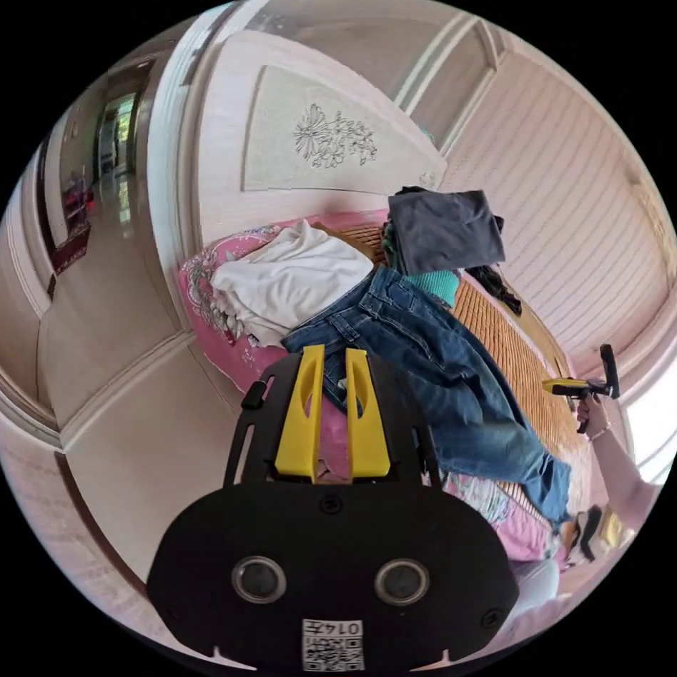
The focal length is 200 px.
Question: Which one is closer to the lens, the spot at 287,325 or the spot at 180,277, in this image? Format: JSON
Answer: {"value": "spot at 287,325"}

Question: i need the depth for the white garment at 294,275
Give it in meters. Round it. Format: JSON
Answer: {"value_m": 0.43}

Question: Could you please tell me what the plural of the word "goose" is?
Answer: The plural of "goose" is "geese".

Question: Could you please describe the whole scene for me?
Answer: This is an indoor room with pale walls, seen through a round fisheye lens. Several clothes lie on a surface with pink floral fabric and a brown ribbed mat, with a black and yellow gripper in front of them. On the right, a person's arm holds another black and yellow device.

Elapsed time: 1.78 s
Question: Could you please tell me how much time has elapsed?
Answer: 1.78 seconds

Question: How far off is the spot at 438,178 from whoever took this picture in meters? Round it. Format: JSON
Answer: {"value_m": 1.48}

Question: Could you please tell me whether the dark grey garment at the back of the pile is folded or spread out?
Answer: The dark grey garment is folded.

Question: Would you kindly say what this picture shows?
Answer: It shows a fisheye view over a black gripper with yellow fingers, facing a bed with clothes such as blue jeans and a white garment lying on it.

